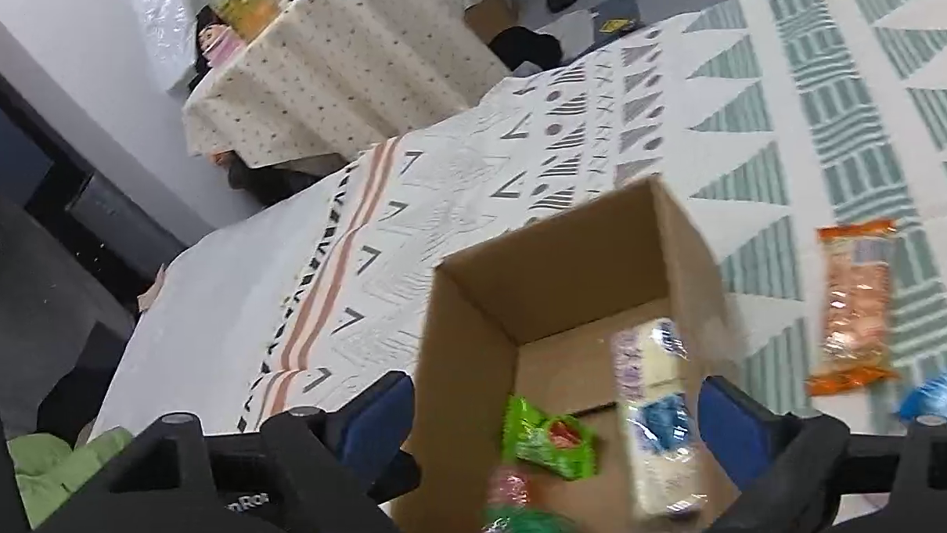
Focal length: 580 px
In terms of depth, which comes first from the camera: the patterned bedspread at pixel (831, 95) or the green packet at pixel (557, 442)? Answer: the green packet
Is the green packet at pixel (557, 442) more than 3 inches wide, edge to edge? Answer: no
